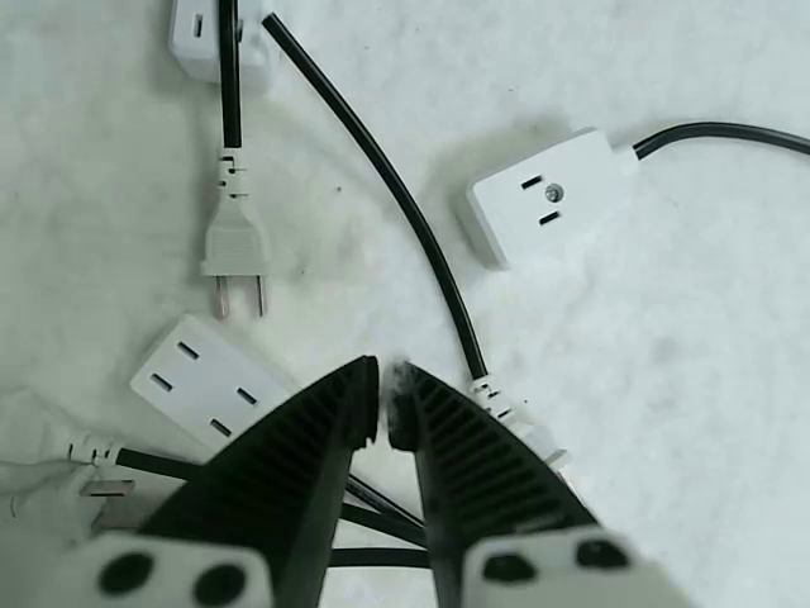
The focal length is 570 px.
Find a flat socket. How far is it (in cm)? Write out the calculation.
Location: (209, 373)
Endpoints: (181, 428), (243, 347)
Apparent size = √((243 − 181)² + (428 − 347)²) = 102 px
True size ≈ 2.9 cm
Distance = focal length × true size ÷ apparent size = 570 × 2.9 ÷ 102 = 16.2 cm
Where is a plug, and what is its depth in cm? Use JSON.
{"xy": [237, 247], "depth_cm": 17.5}
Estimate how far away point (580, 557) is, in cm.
7.6
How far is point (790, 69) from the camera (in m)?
0.20
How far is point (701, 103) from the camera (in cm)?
19.4
